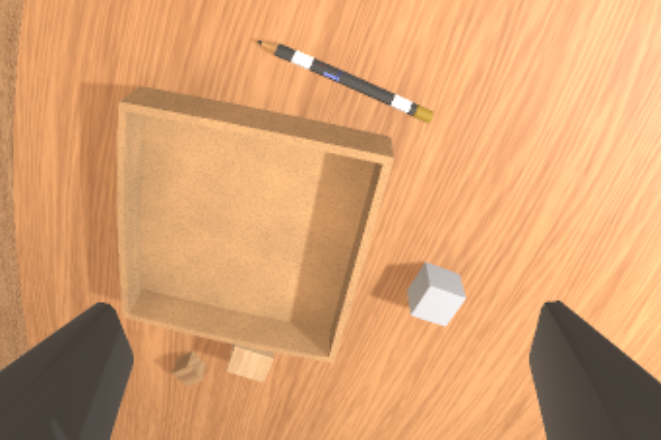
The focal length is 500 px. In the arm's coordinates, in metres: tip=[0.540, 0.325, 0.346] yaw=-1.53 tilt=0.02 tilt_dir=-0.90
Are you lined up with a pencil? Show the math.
Pencil: pixel (347, 80)
Where the gripper would land: (349, 44)
Gap right in the image ≈ -0.002 m
Gap up in the image ≈ -0.025 m
Image right, in the arm's axes = (cos(yaw), sin(yaw)) = (cos(-1.53), sin(-1.53)) = (0.041, -0.999)
Image up, in the arm's axes = (-sin(yaw), cos(yaw)) = (0.999, 0.041)
Move = gap right × image right + gap up × image up = -0.002 × (0.041, -0.999) + (-0.025) × (0.999, 0.041) = (-0.025, 0.001) m
Goal = tip + move = (0.540, 0.325) + (-0.025, 0.001) = (0.515, 0.326) m
Length of the move = √((-0.025)² + 0.001²) = 0.025 m
Lined up (within 0.02 m)? 0.025 ≥ 0.02, so no
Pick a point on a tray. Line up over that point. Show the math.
Tray: pixel (243, 220)
Where the gripper would land: (349, 44)
Gap right in the image ≈ -0.099 m
Gap up in the image ≈ -0.149 m
Image right, in the arm's axes = (cos(yaw), sin(yaw)) = (cos(-1.53), sin(-1.53)) = (0.041, -0.999)
Image up, in the arm's axes = (-sin(yaw), cos(yaw)) = (0.999, 0.041)
Move = gap right × image right + gap up × image up = -0.099 × (0.041, -0.999) + (-0.149) × (0.999, 0.041) = (-0.153, 0.093) m
Goal = tip + move = (0.540, 0.325) + (-0.153, 0.093) = (0.387, 0.418) m
Length of the move = √((-0.153)² + 0.093²) = 0.179 m
Lined up already (within 0.02 m)? 0.179 ≥ 0.02, so no
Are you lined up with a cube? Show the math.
Cube: pixel (435, 295)
Where the gripper would land: (349, 44)
Gap right in the image ≈ 0.068 m
Gap up in the image ≈ -0.210 m
Image right, in the arm's axes = (cos(yaw), sin(yaw)) = (cos(-1.53), sin(-1.53)) = (0.041, -0.999)
Image up, in the arm's axes = (-sin(yaw), cos(yaw)) = (0.999, 0.041)
Move = gap right × image right + gap up × image up = 0.068 × (0.041, -0.999) + (-0.210) × (0.999, 0.041) = (-0.207, -0.077) m
Goal = tip + move = (0.540, 0.325) + (-0.207, -0.077) = (0.333, 0.248) m
Length of the move = √((-0.207)² + (-0.077)²) = 0.221 m
Lined up (within 0.02 m)? 0.221 ≥ 0.02, so no
